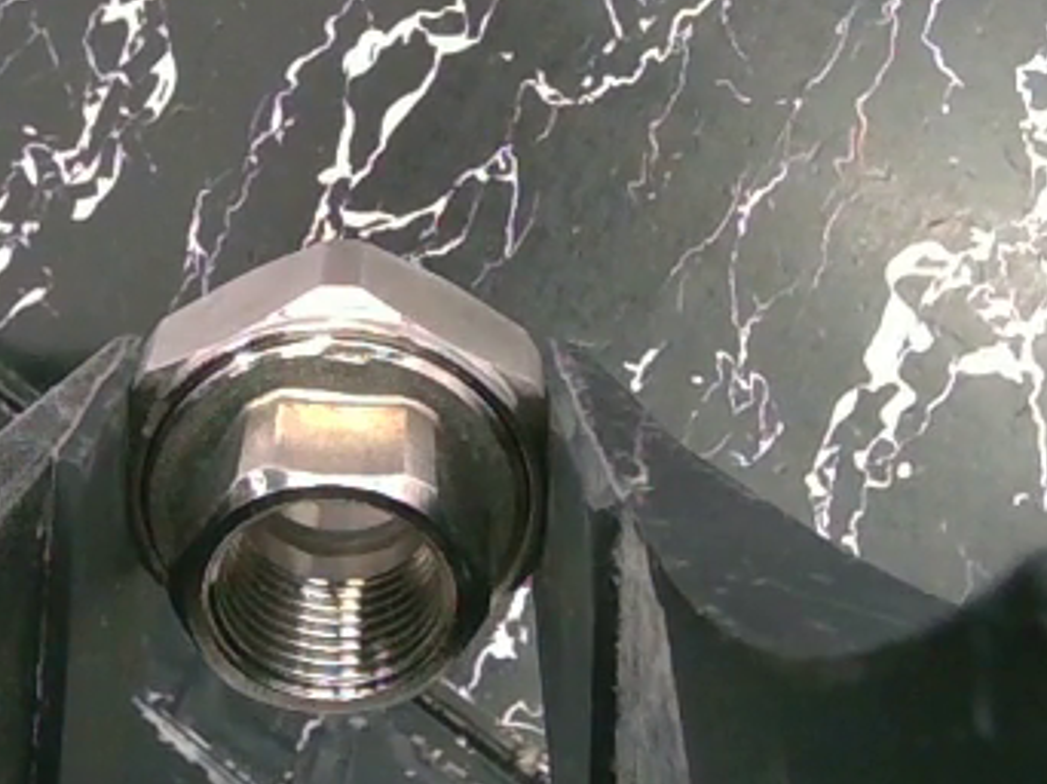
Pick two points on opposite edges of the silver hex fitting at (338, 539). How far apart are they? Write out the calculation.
Actual size ≈ 4.5 cm
Edge pixels: (338, 243), (338, 708)
Apparent size = 708 - 243 = 465 px
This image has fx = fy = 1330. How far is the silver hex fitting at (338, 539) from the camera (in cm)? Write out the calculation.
Depth = focal length * actual size / apparent size = 1330 * 4.5 / 465 = 12.9 cm
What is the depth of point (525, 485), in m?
0.126
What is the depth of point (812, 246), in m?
0.448
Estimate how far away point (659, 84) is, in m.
0.474
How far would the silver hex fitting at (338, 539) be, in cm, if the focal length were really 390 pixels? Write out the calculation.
Depth = focal length * actual size / apparent size = 390 * 4.5 / 465 = 3.8 cm
